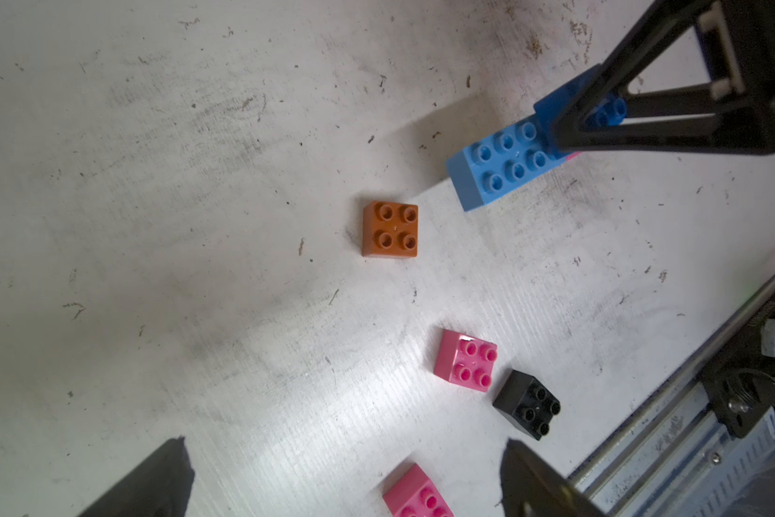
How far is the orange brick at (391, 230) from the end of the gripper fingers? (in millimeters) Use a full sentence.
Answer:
The gap between the jaw tips and the orange brick at (391, 230) is about 133 mm.
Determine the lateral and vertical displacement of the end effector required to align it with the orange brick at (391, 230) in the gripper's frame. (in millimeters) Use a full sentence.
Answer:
The alignment correction needed for the orange brick at (391, 230) in the gripper's own frame is 30 mm to the right and 23 mm up.
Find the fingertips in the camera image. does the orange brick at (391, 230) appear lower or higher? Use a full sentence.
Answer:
In the camera image, the orange brick at (391, 230) appears higher than the fingertips.
